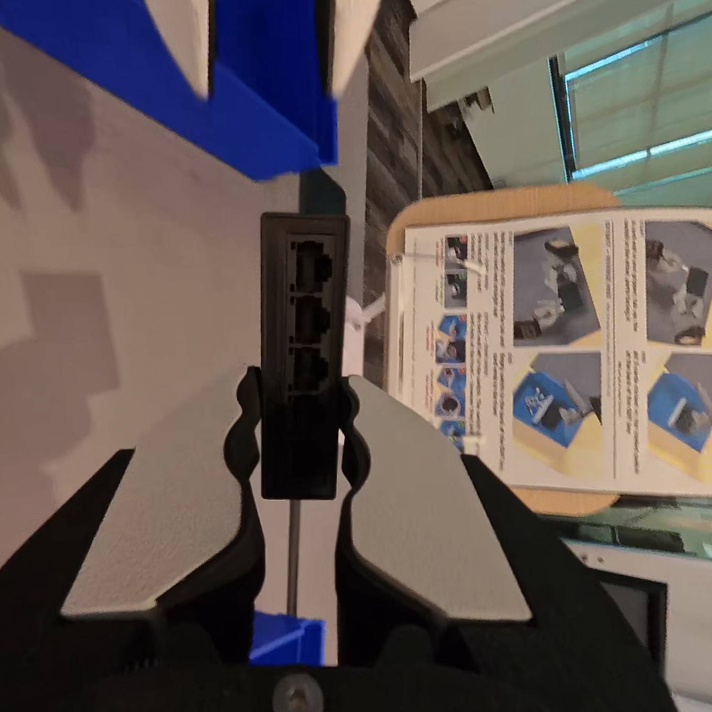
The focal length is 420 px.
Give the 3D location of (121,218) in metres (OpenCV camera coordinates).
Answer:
(-0.197, -0.111, 0.345)

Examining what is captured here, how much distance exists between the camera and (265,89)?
1.679 ft

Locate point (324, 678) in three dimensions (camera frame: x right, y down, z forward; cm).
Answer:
(-0.4, 3.9, 4.6)

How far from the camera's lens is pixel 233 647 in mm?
290

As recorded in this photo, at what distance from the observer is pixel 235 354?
1.464 feet

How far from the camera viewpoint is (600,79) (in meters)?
4.054

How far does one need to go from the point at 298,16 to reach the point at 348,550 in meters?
0.586

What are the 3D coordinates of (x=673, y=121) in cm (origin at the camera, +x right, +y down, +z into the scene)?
(282.1, -204.3, 459.4)

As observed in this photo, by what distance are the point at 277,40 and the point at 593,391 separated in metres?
0.507

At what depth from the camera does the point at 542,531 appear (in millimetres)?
77

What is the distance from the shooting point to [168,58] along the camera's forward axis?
1.039 feet

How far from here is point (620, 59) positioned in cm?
388.8

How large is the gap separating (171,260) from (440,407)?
1.014ft

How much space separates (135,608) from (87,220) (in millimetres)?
348

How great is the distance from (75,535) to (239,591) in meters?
0.030

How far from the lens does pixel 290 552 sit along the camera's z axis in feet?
1.619

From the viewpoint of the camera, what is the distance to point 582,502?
0.433m
